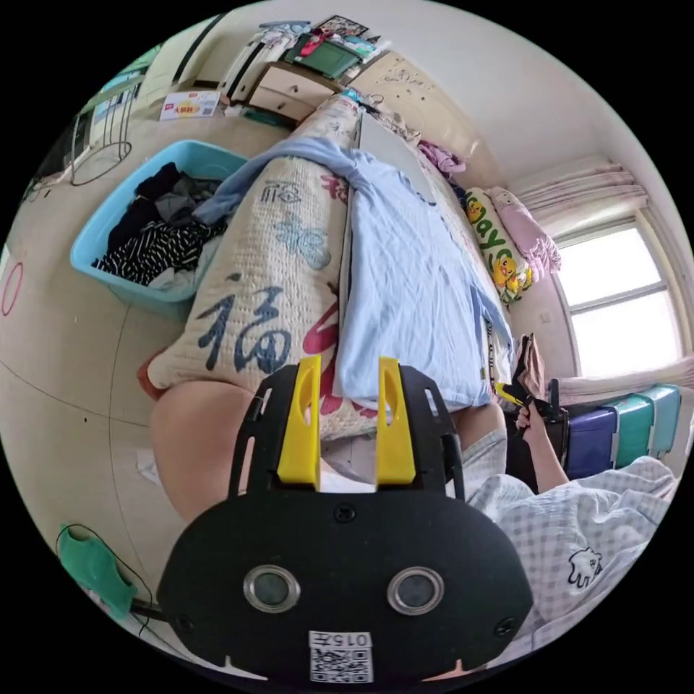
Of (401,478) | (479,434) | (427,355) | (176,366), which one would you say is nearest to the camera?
(401,478)

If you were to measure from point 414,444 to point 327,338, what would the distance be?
0.203 meters

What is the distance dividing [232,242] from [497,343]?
3.553 ft

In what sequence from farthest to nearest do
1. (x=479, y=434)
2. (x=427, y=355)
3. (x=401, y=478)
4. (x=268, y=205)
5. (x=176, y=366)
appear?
(x=479, y=434)
(x=427, y=355)
(x=268, y=205)
(x=176, y=366)
(x=401, y=478)

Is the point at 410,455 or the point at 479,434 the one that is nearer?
the point at 410,455

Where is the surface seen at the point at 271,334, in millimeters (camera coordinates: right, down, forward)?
(-88, -21, 214)

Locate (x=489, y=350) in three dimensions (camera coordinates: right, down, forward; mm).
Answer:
(651, -12, 826)

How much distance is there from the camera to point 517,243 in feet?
3.768

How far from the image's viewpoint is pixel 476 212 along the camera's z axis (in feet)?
4.619

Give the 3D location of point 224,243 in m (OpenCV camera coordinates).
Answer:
(-0.188, -0.162, 0.240)

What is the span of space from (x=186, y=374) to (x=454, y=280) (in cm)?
73.7

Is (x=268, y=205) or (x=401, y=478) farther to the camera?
(x=268, y=205)

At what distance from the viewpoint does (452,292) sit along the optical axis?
565 millimetres

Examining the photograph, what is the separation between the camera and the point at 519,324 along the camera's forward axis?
1638 mm

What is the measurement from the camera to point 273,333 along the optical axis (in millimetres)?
215

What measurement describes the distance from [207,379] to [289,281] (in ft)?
0.505

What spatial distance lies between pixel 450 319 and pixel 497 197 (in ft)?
6.282

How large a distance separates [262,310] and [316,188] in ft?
0.995

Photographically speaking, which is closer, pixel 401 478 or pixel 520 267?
pixel 401 478

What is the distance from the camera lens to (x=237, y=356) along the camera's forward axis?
19.5 cm

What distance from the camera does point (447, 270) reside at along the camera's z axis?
58.3 cm

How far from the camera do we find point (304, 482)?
0.060 meters

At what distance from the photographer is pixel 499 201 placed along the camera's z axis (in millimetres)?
1228
